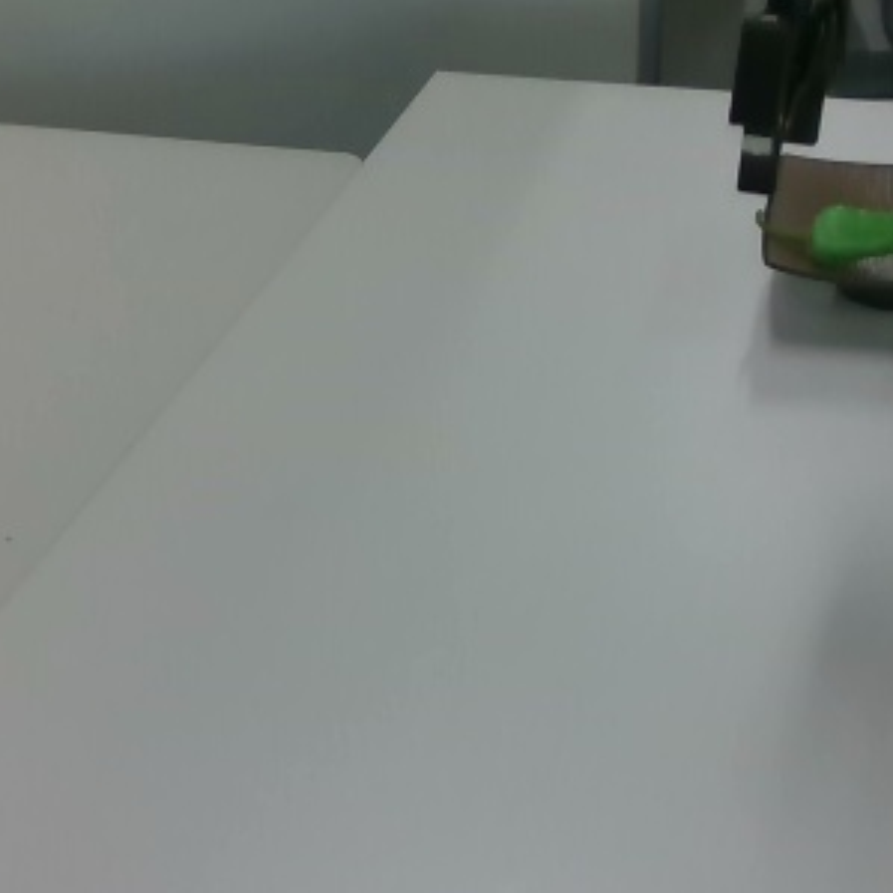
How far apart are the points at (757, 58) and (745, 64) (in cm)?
0.8
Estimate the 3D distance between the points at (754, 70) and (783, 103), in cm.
3.4
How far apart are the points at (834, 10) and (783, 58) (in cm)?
7.9
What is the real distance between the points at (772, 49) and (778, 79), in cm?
1.6
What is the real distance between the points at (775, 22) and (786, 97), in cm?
4.9
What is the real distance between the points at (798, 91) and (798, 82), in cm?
0.6
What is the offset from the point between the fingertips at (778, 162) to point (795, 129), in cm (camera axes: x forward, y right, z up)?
2.9, 1.8, 2.7
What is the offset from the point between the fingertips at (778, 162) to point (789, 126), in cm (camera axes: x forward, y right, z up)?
3.0, 1.5, 2.9
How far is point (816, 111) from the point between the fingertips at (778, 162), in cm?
4.8
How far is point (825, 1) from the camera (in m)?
1.048
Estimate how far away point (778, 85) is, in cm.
100.0
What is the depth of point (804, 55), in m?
1.026
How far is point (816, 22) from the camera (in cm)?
102.7
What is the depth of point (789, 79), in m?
1.027
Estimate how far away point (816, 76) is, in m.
1.104
